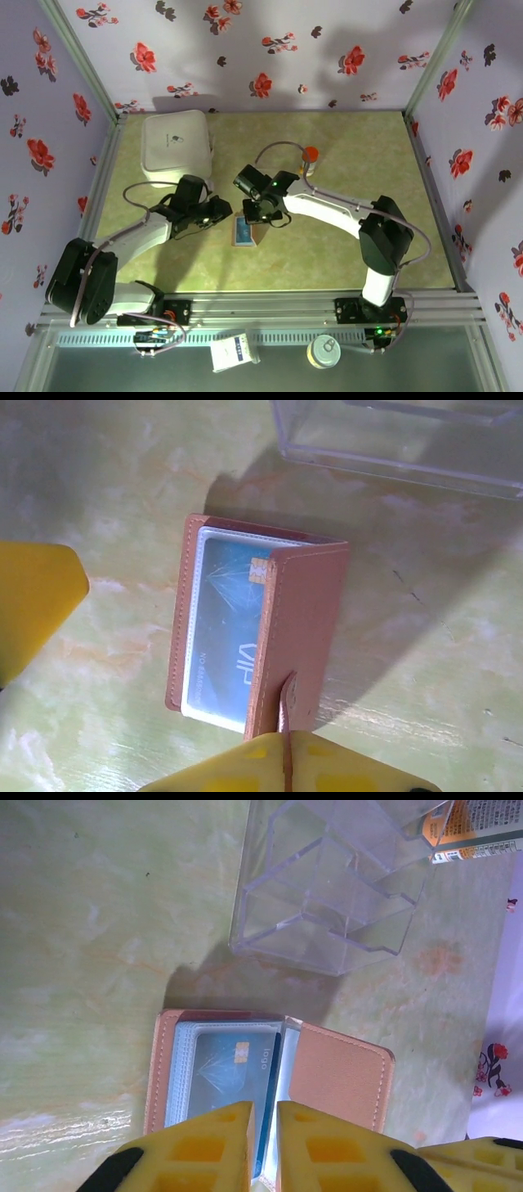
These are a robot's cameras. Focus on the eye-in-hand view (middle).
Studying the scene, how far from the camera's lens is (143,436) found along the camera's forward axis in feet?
0.614

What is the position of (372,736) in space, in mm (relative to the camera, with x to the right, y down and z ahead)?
(55, 70, 183)

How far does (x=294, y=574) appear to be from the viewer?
108mm

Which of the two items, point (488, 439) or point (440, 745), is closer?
point (488, 439)

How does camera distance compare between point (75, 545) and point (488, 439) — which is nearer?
point (488, 439)

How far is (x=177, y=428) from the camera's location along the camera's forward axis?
0.597 feet

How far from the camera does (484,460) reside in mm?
149

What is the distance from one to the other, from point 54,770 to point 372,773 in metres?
0.245

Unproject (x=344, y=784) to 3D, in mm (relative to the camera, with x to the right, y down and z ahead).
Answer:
(16, 36, 69)

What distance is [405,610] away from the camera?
0.553 ft

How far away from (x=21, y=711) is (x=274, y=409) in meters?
0.234

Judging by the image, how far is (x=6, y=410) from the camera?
8.05 inches

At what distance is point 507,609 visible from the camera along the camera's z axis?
6.19 inches

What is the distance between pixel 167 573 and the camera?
196 mm

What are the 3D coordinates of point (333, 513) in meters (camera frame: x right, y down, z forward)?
(0.032, -0.038, 0.170)

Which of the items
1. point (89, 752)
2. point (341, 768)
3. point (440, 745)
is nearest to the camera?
point (341, 768)

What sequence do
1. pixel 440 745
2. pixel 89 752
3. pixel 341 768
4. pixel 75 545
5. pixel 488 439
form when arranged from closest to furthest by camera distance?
pixel 341 768 → pixel 488 439 → pixel 440 745 → pixel 75 545 → pixel 89 752

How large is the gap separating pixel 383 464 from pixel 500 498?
5.0cm

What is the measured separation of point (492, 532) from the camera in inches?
6.05

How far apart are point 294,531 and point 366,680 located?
0.080 meters

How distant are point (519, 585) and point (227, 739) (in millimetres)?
162

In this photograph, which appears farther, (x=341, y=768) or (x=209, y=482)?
(x=209, y=482)
